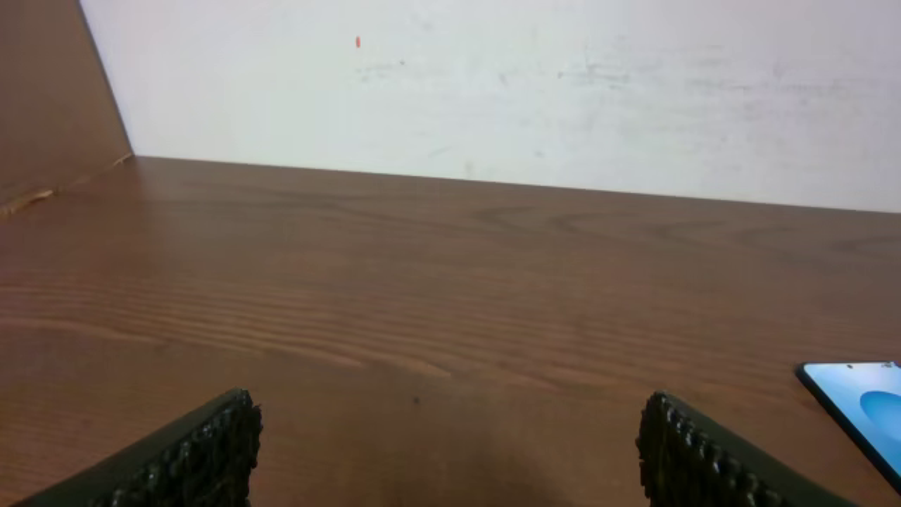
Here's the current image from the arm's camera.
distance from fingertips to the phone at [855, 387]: 354 millimetres
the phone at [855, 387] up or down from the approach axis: down
